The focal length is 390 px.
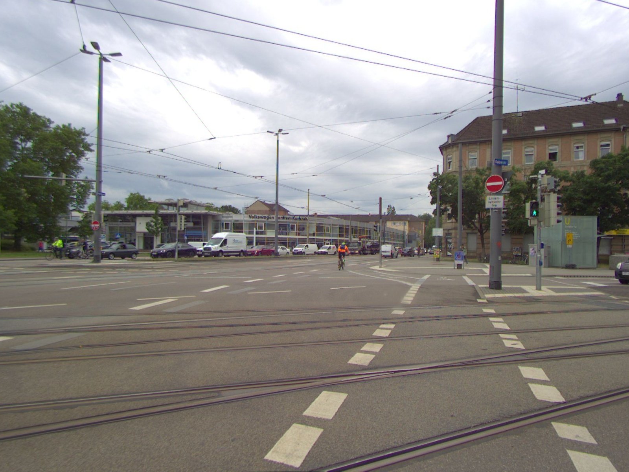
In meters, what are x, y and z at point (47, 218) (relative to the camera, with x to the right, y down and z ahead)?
(-36.75, -2.35, 51.46)

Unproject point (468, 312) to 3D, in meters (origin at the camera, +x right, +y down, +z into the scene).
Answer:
(3.40, 1.61, 8.73)

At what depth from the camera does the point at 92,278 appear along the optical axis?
45.7ft

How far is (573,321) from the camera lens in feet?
25.8

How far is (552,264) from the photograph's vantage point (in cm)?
3205

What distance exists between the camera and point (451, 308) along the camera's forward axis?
9.31 m

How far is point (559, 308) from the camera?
9508 mm

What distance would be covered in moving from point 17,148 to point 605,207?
70.4 m

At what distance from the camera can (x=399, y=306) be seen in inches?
359

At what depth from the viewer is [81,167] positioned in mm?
57475

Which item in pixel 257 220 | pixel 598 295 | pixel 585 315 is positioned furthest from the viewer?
pixel 257 220

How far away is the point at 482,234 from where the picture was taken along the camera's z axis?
5307 centimetres

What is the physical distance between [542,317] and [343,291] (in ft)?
16.4

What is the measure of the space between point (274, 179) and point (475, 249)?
28.7m

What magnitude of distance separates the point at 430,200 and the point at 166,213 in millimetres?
50957

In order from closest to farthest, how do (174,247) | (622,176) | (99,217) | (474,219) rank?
(99,217) < (174,247) < (622,176) < (474,219)

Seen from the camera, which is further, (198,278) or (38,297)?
(198,278)

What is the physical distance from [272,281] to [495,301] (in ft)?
22.4

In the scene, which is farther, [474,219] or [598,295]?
[474,219]

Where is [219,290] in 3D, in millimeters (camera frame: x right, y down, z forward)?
(-2775, 1509, 11142)

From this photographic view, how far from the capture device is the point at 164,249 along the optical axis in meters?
33.0

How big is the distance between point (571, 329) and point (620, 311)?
335 centimetres

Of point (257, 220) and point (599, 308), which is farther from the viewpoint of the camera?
point (257, 220)
